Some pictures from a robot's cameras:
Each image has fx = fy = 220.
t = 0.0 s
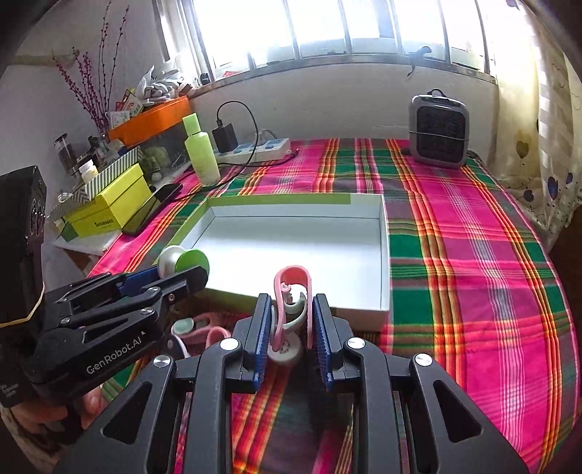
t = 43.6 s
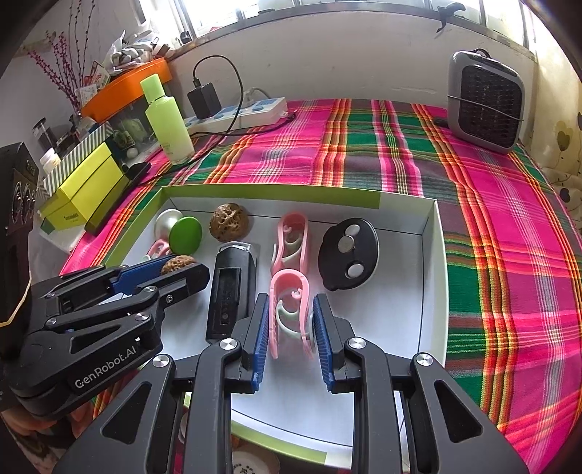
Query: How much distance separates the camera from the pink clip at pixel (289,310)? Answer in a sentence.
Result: From where the picture was taken, the pink clip at pixel (289,310) is about 12.0 cm away.
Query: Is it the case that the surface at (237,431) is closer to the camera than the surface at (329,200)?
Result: yes
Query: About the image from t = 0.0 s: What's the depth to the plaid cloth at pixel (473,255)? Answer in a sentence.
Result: Judging by eye, the plaid cloth at pixel (473,255) is 18.7 cm from the camera.
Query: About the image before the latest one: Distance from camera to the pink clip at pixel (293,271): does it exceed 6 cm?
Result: yes
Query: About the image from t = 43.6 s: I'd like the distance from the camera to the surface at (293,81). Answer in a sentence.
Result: The camera sees the surface at (293,81) at a depth of 41.6 cm.
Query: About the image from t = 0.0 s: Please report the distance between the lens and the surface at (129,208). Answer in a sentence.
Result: The camera sees the surface at (129,208) at a depth of 42.5 cm.
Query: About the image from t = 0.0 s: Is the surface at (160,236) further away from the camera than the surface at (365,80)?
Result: no
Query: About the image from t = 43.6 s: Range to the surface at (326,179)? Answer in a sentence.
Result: The distance between the camera and the surface at (326,179) comes out to 20.5 cm.
